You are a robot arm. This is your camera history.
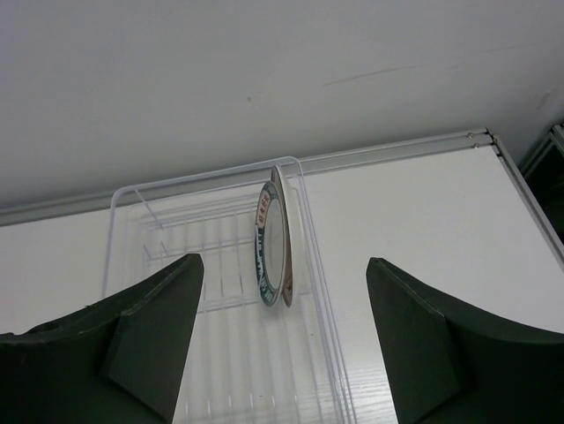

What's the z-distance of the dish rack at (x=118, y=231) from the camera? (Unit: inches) around 25.7in
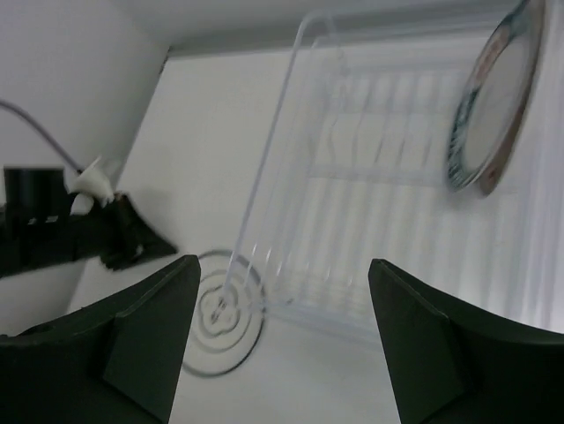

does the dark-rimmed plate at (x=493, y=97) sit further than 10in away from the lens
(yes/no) yes
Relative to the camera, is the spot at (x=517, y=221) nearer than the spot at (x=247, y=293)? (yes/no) yes
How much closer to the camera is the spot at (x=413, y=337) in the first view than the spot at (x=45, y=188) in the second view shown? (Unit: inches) 11.1in
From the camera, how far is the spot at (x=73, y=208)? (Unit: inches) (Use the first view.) around 27.4in
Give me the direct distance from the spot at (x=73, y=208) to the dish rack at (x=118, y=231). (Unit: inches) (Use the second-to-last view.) around 5.1in
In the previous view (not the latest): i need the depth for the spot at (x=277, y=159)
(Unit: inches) around 27.3in
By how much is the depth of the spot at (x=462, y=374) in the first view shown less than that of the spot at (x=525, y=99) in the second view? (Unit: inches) 7.8in
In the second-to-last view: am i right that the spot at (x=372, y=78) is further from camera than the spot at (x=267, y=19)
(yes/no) yes
